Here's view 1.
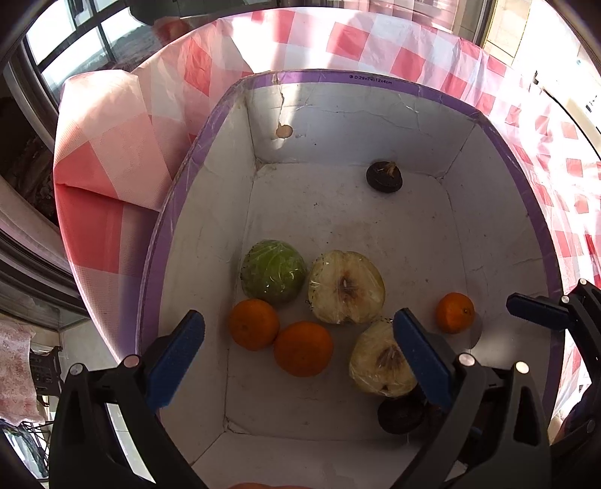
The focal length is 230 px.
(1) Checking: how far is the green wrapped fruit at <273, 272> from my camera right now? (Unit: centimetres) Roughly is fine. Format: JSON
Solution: {"answer_cm": 18}
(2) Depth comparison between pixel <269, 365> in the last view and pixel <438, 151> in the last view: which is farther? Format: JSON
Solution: {"answer": "pixel <438, 151> in the last view"}
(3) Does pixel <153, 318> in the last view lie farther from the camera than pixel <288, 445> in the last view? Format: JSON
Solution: {"answer": false}
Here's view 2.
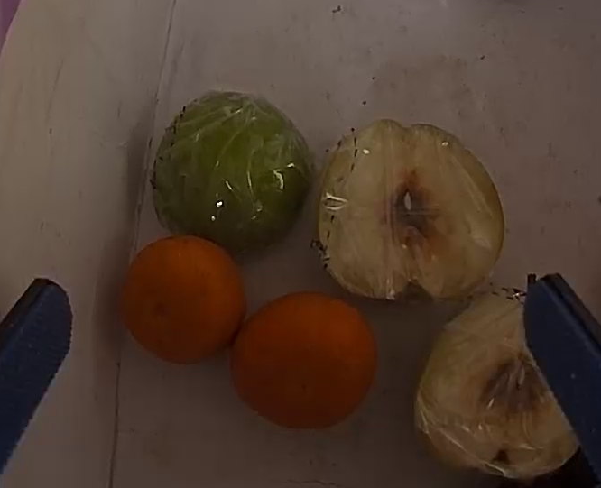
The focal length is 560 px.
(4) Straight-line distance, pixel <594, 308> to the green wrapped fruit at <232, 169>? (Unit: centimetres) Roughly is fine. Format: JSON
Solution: {"answer_cm": 15}
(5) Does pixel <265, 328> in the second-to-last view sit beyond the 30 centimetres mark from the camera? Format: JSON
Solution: {"answer": false}
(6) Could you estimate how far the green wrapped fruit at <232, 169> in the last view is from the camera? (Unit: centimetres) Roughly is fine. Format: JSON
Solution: {"answer_cm": 18}
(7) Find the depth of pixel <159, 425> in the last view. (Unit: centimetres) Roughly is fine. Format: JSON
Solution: {"answer_cm": 19}
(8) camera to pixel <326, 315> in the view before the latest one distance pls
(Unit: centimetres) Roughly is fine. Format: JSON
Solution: {"answer_cm": 17}
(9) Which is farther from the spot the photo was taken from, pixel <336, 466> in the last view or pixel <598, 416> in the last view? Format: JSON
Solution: {"answer": "pixel <336, 466> in the last view"}
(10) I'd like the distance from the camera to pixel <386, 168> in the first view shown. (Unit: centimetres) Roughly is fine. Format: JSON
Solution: {"answer_cm": 23}
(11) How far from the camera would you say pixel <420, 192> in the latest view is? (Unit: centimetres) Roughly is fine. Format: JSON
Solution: {"answer_cm": 18}
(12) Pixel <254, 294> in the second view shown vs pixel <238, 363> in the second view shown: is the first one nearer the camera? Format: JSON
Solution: {"answer": false}
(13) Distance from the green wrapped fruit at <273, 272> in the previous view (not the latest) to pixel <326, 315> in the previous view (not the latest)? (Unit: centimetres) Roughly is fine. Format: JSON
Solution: {"answer_cm": 5}
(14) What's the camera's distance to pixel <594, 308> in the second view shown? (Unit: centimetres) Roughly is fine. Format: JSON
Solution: {"answer_cm": 20}
